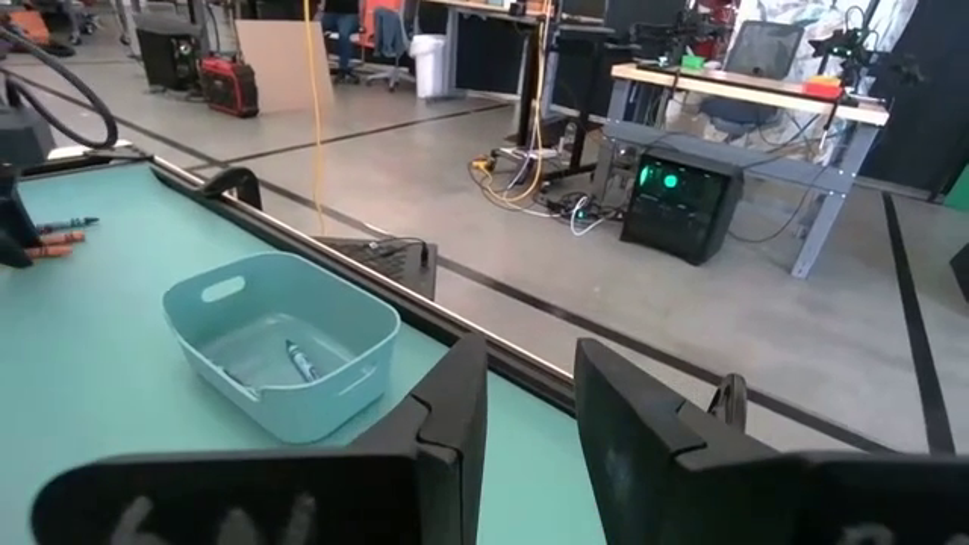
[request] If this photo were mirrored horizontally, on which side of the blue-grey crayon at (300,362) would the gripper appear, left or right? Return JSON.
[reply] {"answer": "left"}
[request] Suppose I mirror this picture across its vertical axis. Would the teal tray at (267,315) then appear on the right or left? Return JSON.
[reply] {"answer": "right"}
